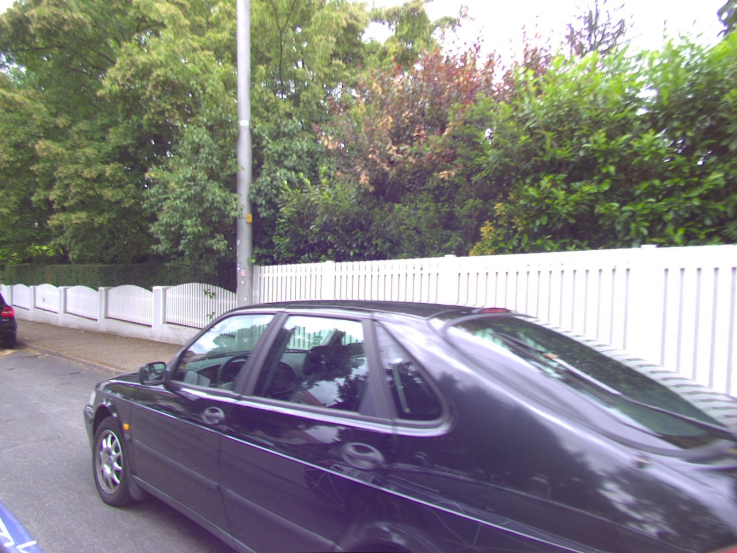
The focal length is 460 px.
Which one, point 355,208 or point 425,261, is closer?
point 425,261

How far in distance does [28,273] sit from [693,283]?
23168 mm

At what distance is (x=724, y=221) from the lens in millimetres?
4363

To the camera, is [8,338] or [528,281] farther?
[8,338]

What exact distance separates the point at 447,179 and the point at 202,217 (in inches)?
174

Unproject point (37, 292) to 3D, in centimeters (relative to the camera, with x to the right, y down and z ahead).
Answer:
(-1285, 61, 1743)

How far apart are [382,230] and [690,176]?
3705 millimetres

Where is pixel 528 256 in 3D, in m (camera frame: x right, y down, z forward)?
(1.77, -0.22, 5.17)

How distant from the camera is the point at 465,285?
5632 mm

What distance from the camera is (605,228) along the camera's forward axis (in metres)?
5.85

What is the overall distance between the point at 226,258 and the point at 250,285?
79 cm

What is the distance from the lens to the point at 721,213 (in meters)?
4.31

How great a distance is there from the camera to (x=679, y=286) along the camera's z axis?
4.30m

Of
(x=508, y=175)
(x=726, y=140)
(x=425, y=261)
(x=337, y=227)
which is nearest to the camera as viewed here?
(x=726, y=140)

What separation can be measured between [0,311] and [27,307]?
913cm

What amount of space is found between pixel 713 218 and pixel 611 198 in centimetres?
88

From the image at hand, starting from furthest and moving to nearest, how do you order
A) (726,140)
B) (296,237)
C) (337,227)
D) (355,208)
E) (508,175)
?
(296,237) > (337,227) > (355,208) > (508,175) > (726,140)

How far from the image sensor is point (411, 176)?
6.21 m

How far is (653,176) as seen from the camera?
4.84 metres

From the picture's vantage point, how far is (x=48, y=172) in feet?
35.1

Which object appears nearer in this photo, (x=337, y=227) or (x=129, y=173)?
(x=337, y=227)

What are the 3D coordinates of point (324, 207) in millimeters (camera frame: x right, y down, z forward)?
(-660, -1009, 6863)

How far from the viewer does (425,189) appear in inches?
238
